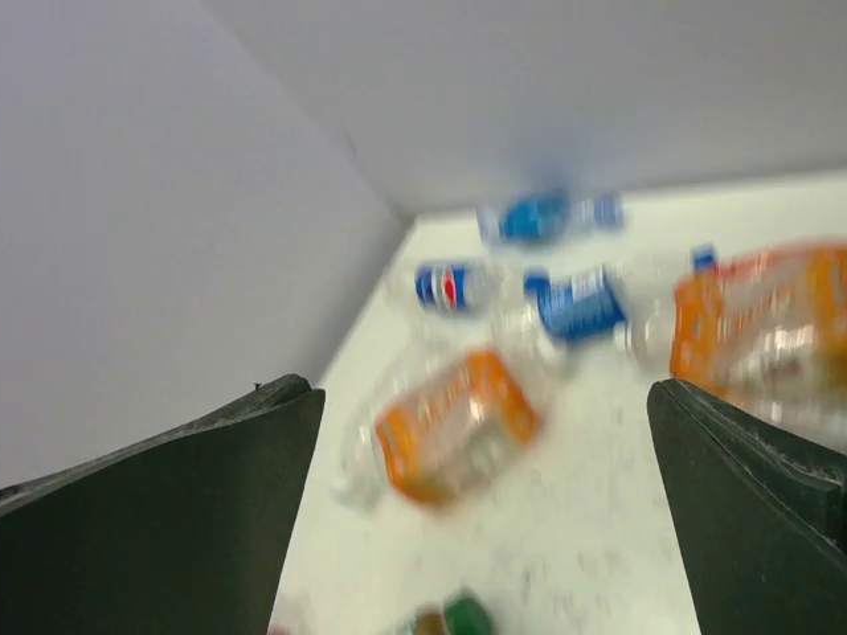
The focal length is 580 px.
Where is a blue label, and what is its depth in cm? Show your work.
Location: (579, 304)
Opposite edges: (541, 320), (614, 295)
Span in the image = √((614 − 541)² + (320 − 295)²) = 77 px
Physical span ≈ 7.3 cm
Depth = focal length × physical span / span in the image = 580 × 7.3 / 77 = 55.0 cm
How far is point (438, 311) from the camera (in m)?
0.717
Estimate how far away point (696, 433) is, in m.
0.116
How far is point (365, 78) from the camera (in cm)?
70.6
